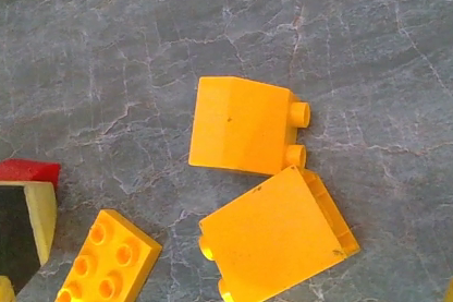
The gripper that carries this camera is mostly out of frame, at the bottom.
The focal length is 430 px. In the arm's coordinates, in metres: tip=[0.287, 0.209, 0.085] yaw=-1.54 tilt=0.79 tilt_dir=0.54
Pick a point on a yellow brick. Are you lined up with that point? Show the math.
Yellow brick: pixel (282, 232)
Going straight down, the gripper lands at: (285, 279)
Gap right in the image ≈ 0.000 m
Gap up in the image ≈ 0.014 m
Image right, in the arm's axes = (cos(yaw), sin(yaw)) = (cos(-1.54), sin(-1.54)) = (0.031, -1.000)
Image up, in the arm's axes = (-sin(yaw), cos(yaw)) = (1.000, 0.031)
Move = gap right × image right + gap up × image up = 0.000 × (0.031, -1.000) + 0.014 × (1.000, 0.031) = (0.014, 0.000) m
Target = tip + move = (0.287, 0.209) + (0.014, 0.000) = (0.301, 0.209) m
Length of the move = √(0.014² + 0.000²) = 0.014 m
Lined up (within 0.02 m)? 0.014 < 0.02, so yes
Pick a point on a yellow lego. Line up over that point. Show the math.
Yellow lego: pixel (118, 255)
Going straight down, the gripper lands at: (285, 279)
Gap right in the image ≈ -0.077 m
Gap up in the image ≈ 0.004 m
Image right, in the arm's axes = (cos(yaw), sin(yaw)) = (cos(-1.54), sin(-1.54)) = (0.031, -1.000)
Image up, in the arm's axes = (-sin(yaw), cos(yaw)) = (1.000, 0.031)
Move = gap right × image right + gap up × image up = -0.077 × (0.031, -1.000) + 0.004 × (1.000, 0.031) = (0.002, 0.077) m
Target = tip + move = (0.287, 0.209) + (0.002, 0.077) = (0.289, 0.286) m
Length of the move = √(0.002² + 0.077²) = 0.077 m
Lined up already (within 0.02 m)? 0.077 ≥ 0.02, so no
